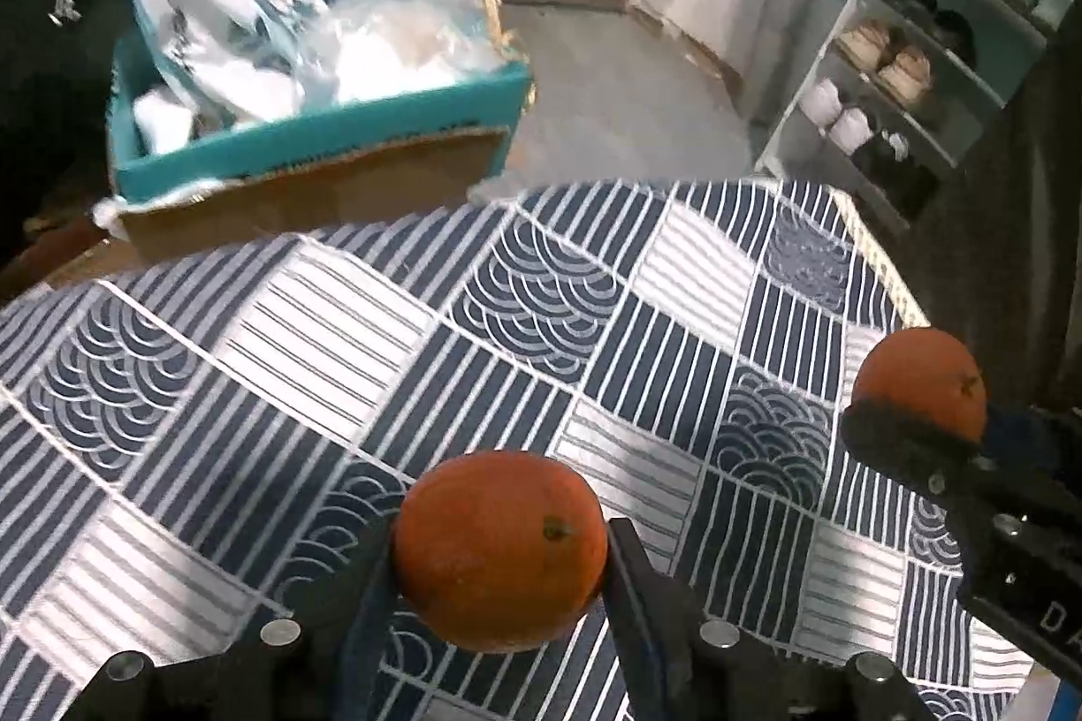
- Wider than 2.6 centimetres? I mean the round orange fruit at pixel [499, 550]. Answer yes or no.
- yes
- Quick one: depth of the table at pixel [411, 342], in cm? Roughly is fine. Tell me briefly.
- Depth: 24 centimetres.
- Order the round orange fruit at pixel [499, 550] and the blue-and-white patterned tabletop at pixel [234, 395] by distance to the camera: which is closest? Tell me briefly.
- The round orange fruit, by the look of it.
